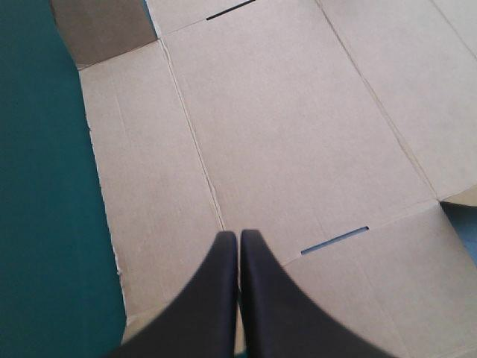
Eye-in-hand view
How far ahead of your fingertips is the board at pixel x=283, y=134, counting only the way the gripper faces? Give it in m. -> The board at pixel x=283, y=134: 0.235 meters.
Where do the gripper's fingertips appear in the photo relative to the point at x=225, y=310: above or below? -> The gripper's fingertips appear above the point at x=225, y=310 in the photo.
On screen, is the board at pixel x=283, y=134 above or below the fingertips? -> The board at pixel x=283, y=134 appears above the fingertips in the 2D image.
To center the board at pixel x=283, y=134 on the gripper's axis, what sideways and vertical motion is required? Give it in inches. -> You'd move 1.8 inches to the right and 1.2 inches down.
